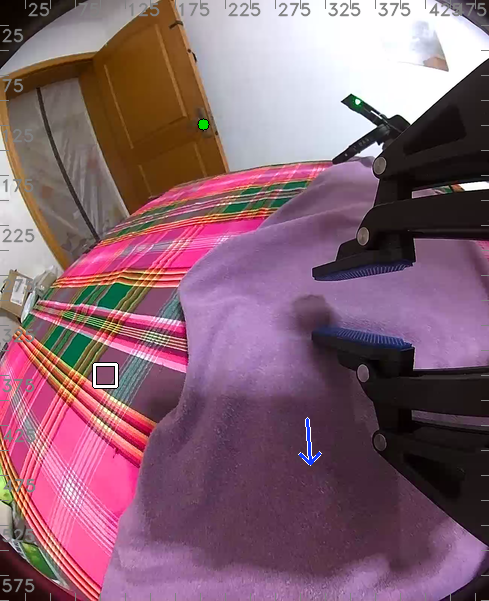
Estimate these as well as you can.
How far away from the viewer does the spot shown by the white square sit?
About 0.146m.

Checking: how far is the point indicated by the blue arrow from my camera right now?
0.074m from the camera.

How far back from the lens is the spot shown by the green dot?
Around 0.936m.

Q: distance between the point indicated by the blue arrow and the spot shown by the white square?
Just about 0.157m.

